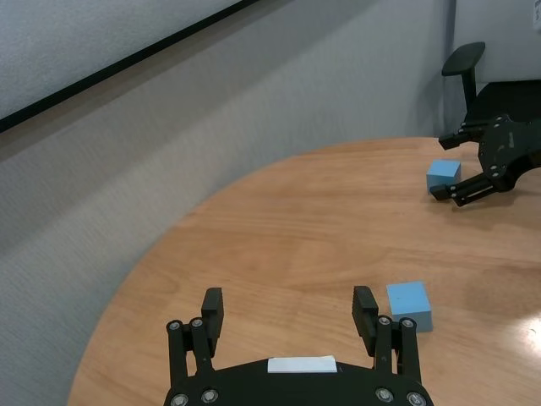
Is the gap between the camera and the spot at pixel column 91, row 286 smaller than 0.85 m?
Yes.
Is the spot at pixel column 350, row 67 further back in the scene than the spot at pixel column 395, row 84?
No.
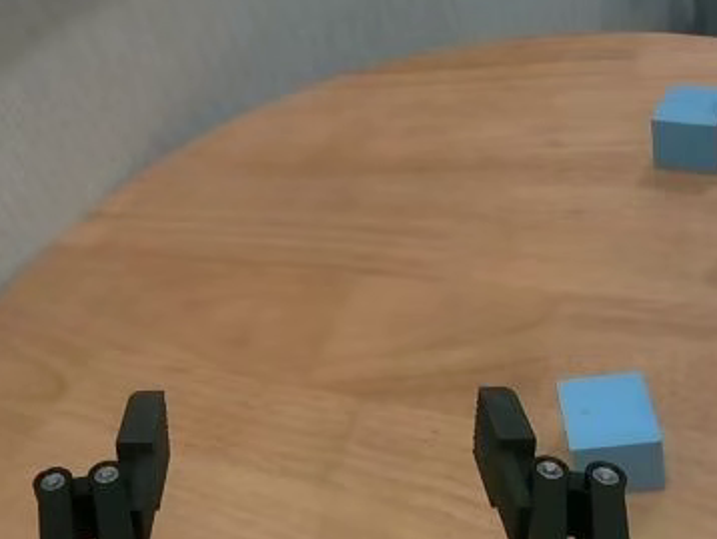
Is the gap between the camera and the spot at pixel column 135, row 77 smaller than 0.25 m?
No.
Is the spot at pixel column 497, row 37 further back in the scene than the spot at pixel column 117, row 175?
Yes.
